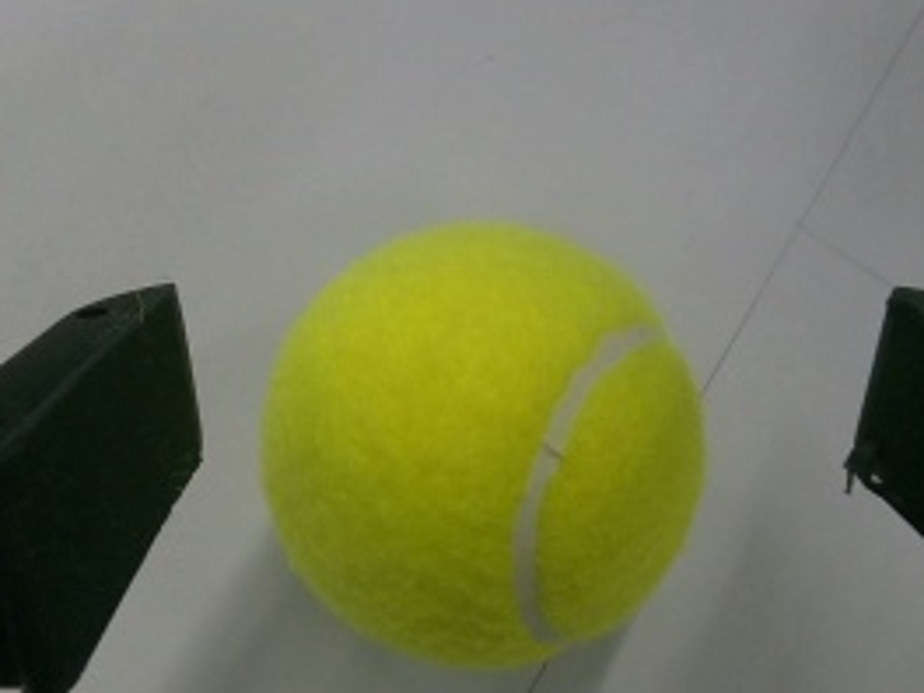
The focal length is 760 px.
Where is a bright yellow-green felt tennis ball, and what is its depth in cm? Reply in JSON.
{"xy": [488, 442], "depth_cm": 8.6}
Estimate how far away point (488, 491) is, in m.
0.086
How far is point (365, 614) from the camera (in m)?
0.098
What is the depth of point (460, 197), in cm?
16.8
